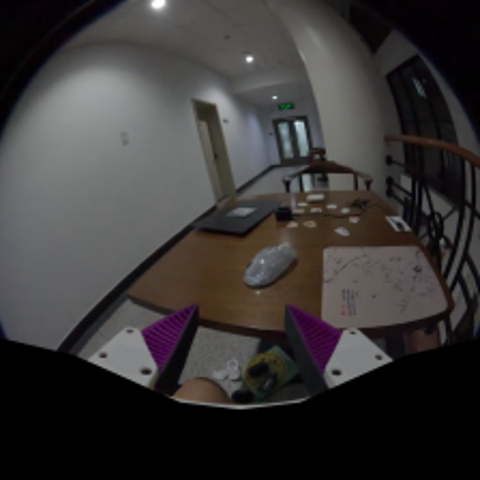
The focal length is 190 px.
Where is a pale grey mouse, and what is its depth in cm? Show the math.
Pixel: (271, 264)
Edge pixels: (258, 253), (279, 275)
Size in the image = sqrt((279 - 258)**2 + (275 - 253)**2) = 30 px
Real size ~ 4.3 cm
Distance from the camera = focal length * real size / size in the image = 190 * 4.3 / 30 = 27.2 cm
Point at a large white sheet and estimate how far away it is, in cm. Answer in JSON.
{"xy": [369, 281], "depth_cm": 19.0}
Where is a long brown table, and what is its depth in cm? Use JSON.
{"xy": [204, 268], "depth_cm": 30.4}
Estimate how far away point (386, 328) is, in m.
0.13
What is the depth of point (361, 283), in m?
0.19
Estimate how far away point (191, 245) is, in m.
0.40
